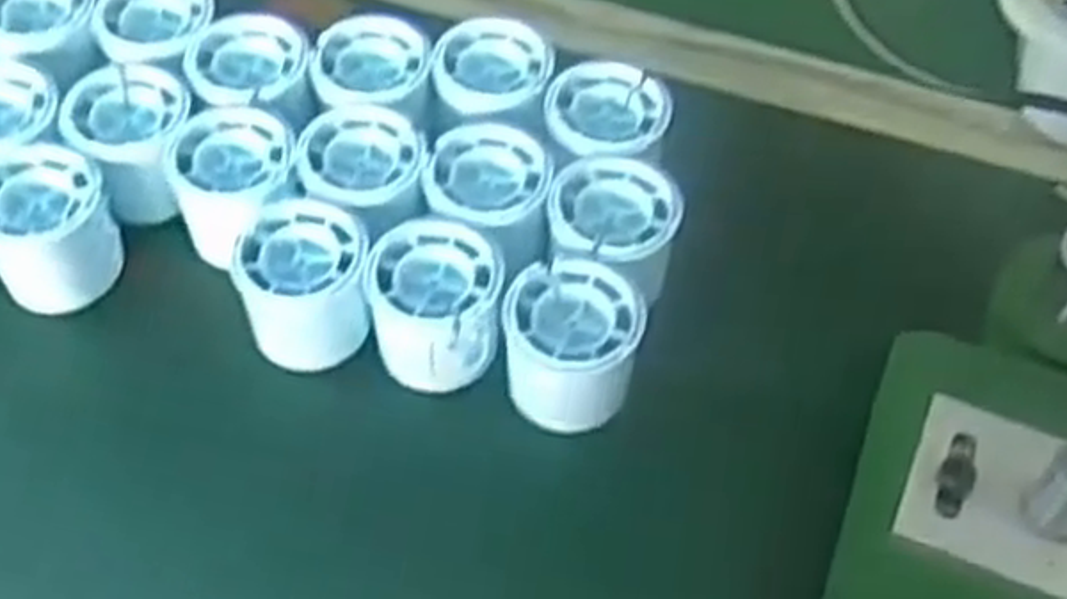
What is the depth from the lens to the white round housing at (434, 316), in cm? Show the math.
Opposite edges: (434, 218), (434, 393)
Physical span across the view ≈ 7.3 cm
Span in pixels = 393 - 218 = 175 px
Focal length ≈ 1270 px
Distance = focal length * physical span / span in pixels = 1270 * 7.3 / 175 = 53.0 cm
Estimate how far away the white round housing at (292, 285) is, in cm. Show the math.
Opposite edges: (299, 197), (299, 372)
Physical span across the view ≈ 7.4 cm
Span in pixels = 372 - 197 = 175 px
Distance = focal length * physical span / span in pixels = 1270 * 7.4 / 175 = 53.7 cm
